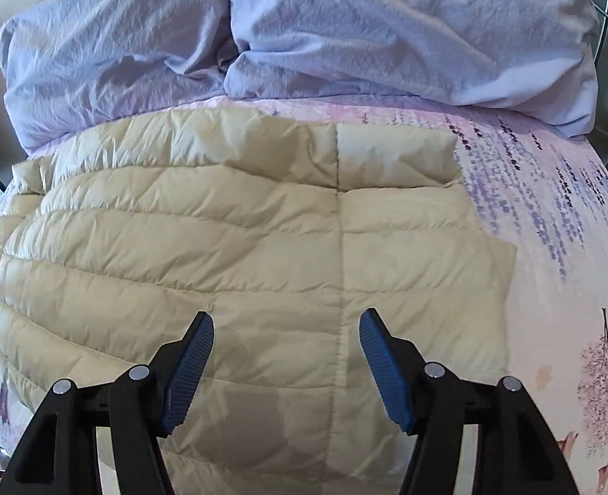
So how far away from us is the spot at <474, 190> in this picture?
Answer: 0.24 m
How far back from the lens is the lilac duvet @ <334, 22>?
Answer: 0.24 m
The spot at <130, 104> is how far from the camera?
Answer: 0.34 m
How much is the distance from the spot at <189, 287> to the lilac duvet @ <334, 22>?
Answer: 0.31 m
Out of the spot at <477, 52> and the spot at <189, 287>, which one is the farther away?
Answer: the spot at <477, 52>
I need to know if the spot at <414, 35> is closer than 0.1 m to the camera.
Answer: no
